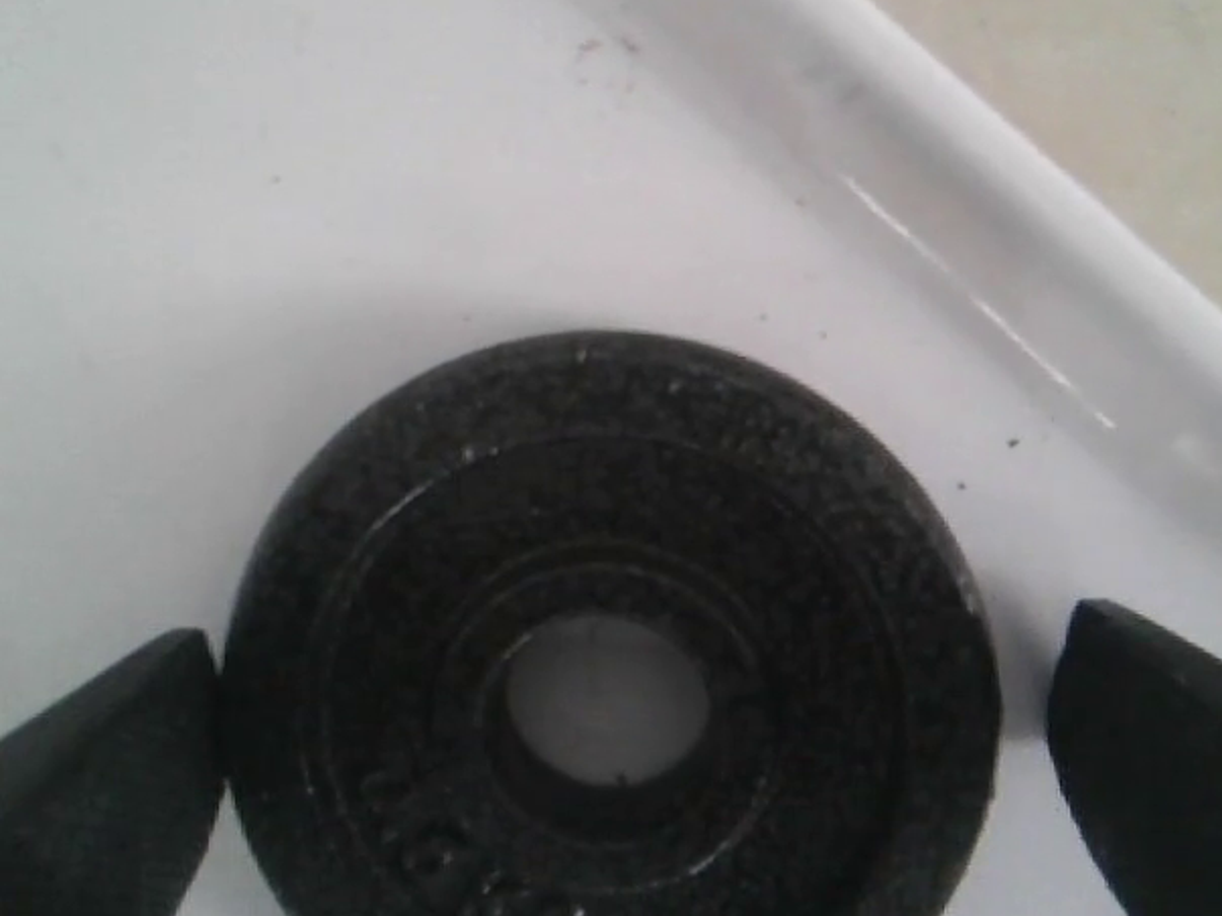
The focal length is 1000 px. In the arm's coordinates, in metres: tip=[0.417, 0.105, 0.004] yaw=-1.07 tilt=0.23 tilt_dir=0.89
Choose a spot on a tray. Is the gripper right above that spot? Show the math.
Tray: pixel (304, 179)
Where the gripper would land: (659, 685)
Offset right in the image ≈ -0.047 m
Offset up in the image ≈ 0.061 m
Image right, in the arm's axes = (cos(yaw), sin(yaw)) = (cos(-1.07), sin(-1.07)) = (0.480, -0.877)
Image up, in the arm's axes = (-sin(yaw), cos(yaw)) = (0.877, 0.480)
Move = offset right · image right + offset up · image up = -0.047 · (0.480, -0.877) + 0.061 · (0.877, 0.480) = (0.031, 0.070) m
Goal = tip + move = (0.417, 0.105) + (0.031, 0.070) = (0.448, 0.175) m
Length of the move = √(0.031² + 0.070²) = 0.077 m
Lined up (within 0.02 m)? 0.077 ≥ 0.02, so no
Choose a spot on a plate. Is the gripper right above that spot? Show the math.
Plate: pixel (813, 527)
Where the gripper would land: (659, 685)
Offset right in the image ≈ 0.017 m
Offset up in the image ≈ 0.023 m
Image right, in the arm's axes = (cos(yaw), sin(yaw)) = (cos(-1.07), sin(-1.07)) = (0.480, -0.877)
Image up, in the arm's axes = (-sin(yaw), cos(yaw)) = (0.877, 0.480)
Move = offset right · image right + offset up · image up = 0.017 · (0.480, -0.877) + 0.023 · (0.877, 0.480) = (0.028, -0.004) m
Goal = tip + move = (0.417, 0.105) + (0.028, -0.004) = (0.445, 0.101) m
Length of the move = √(0.028² + (-0.004)²) = 0.028 m
Lined up (within 0.02 m)? 0.028 ≥ 0.02, so no
